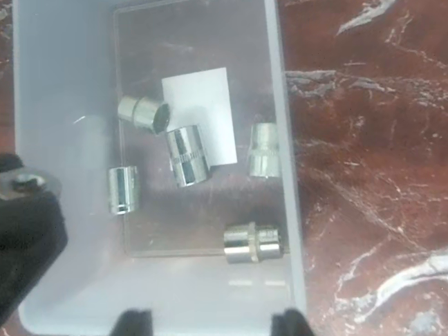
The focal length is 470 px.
Could you estimate how far the point at column 4, row 72 is from the camera? About 27.2 cm.
How far is the point at column 4, row 72 from the point at column 109, row 131? About 8.4 cm apart.
Quick one: depth of the point at column 174, row 112? 24.3 cm or so.
Could you estimate how far the point at column 343, row 82 is from the camera? Maybe 22.3 cm.
Tell me the distance from the viewpoint to the point at column 116, row 27. 25.0 cm or so.
Please determine how far apart the point at column 195, row 261 and the point at column 396, row 244 are. I'd say 9.4 cm.
please estimate depth for the point at column 195, row 261 Depth: 24.1 cm.
